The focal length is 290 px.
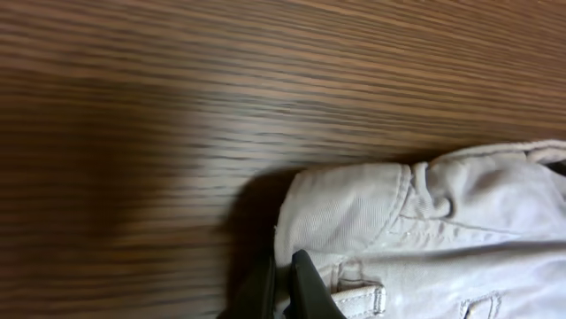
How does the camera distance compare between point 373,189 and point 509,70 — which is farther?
point 509,70

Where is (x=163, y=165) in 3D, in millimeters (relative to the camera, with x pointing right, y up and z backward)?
(-46, -2, -110)

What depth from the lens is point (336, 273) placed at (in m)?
0.132

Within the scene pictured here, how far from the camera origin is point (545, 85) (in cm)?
18.6

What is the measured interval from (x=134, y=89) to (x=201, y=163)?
0.119 ft

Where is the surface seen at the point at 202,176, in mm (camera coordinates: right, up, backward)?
(-33, -7, -115)

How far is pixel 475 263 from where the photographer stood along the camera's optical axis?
0.522ft

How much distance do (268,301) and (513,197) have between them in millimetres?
167

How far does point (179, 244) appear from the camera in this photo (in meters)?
0.112

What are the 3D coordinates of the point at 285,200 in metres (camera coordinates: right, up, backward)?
(0.000, -0.017, -0.120)

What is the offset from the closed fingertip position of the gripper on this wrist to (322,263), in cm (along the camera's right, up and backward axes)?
(1.8, -1.3, -3.4)

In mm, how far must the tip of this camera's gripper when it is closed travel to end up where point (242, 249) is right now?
31

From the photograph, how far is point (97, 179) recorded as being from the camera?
10.2 centimetres

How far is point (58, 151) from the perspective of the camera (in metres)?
0.098

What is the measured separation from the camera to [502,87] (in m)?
0.173

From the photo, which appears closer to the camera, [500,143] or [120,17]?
[120,17]

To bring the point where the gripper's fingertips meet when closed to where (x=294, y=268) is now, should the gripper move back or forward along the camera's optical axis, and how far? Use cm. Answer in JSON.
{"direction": "back", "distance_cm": 1.9}

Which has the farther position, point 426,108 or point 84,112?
point 426,108

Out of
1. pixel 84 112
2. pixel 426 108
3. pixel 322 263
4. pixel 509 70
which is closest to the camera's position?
pixel 84 112

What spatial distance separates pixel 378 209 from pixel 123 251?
10.7 centimetres

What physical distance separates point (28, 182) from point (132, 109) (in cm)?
4.1

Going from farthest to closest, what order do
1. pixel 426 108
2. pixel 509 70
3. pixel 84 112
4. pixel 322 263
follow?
pixel 509 70
pixel 426 108
pixel 322 263
pixel 84 112

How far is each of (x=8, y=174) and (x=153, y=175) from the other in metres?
0.044

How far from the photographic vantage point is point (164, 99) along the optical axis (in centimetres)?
10.9

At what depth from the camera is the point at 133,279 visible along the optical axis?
0.350ft

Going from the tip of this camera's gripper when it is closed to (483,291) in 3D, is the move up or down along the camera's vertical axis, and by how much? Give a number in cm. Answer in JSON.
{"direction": "down", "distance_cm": 4.2}

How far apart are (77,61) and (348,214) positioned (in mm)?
120
